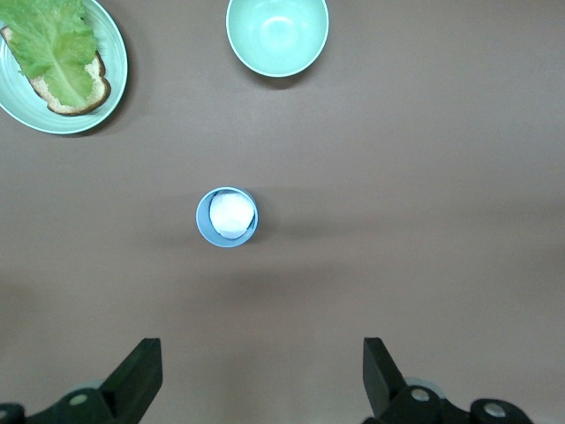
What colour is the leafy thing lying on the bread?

The leafy thing is bright green.

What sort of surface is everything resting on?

A plain, smooth grey-brown surface

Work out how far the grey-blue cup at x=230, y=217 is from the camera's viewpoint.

21.1 in

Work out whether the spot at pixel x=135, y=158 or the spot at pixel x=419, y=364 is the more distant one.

The spot at pixel x=419, y=364

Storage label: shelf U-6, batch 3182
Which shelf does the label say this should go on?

The label says it should go on shelf U-6.

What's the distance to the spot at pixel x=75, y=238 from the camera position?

21.4 in

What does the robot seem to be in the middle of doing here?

It seems to be putting together a sandwich or similar food.

